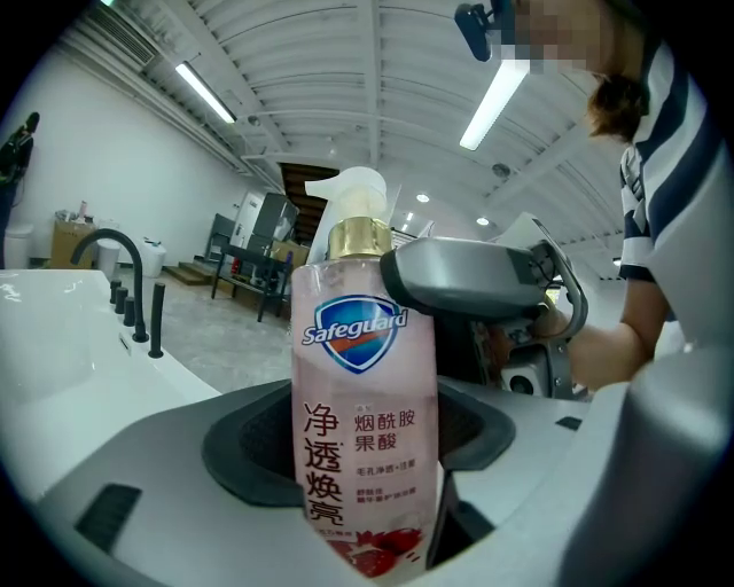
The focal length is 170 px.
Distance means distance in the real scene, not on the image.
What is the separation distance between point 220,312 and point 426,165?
135.56 inches

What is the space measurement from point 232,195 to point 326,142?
8.708 ft

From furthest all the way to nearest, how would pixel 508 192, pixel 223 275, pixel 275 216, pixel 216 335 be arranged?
pixel 275 216 → pixel 223 275 → pixel 508 192 → pixel 216 335

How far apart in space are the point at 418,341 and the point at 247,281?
2.92m

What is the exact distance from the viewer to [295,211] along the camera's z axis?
304.0 cm

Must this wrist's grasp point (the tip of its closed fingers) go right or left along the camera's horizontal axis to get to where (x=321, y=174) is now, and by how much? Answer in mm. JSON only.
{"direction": "left", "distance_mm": 809}

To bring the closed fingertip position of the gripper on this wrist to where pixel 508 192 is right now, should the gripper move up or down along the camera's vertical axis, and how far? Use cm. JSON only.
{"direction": "up", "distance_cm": 140.6}

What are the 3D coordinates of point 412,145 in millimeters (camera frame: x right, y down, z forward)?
(629, -1926, 1818)

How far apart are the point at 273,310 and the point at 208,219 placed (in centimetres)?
256.2

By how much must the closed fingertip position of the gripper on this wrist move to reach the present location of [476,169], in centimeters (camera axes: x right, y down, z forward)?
(148.2, -169.2, 166.4)

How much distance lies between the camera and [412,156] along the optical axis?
6.678ft

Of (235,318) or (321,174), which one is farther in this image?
(321,174)

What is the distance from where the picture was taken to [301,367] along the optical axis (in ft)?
0.31

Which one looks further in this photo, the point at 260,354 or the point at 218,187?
the point at 218,187

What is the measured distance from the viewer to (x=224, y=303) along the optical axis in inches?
83.43

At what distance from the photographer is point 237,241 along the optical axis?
3856 mm

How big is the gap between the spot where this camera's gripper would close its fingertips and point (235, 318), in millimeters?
2393

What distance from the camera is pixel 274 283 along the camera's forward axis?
2.78 metres

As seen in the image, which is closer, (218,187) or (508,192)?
(508,192)

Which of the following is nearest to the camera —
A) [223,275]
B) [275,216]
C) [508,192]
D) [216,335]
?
[216,335]

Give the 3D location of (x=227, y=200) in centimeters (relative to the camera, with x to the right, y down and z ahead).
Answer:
(-310.4, -210.7, 307.1)

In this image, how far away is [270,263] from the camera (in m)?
1.99

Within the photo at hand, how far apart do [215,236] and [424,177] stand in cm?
427.0

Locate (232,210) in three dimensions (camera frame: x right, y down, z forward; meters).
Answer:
(-3.142, -1.960, 3.327)

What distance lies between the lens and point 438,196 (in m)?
2.56

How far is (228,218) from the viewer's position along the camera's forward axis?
3.32 m

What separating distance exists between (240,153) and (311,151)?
66.94 inches
